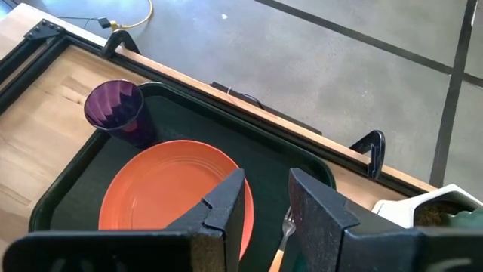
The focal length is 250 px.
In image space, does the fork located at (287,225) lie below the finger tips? Yes.
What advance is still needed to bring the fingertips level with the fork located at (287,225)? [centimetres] 25.0 cm.
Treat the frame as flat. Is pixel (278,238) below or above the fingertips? Below.
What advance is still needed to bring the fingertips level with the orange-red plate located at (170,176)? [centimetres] 29.7 cm.
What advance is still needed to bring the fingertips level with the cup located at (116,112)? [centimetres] 31.6 cm.
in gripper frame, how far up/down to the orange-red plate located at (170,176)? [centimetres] 16.9 cm down.
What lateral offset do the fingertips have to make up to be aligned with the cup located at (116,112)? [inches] 9.3 in to the left.
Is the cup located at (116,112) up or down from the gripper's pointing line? Down.
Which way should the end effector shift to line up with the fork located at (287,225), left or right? Right.
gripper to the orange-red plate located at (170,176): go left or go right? Left.
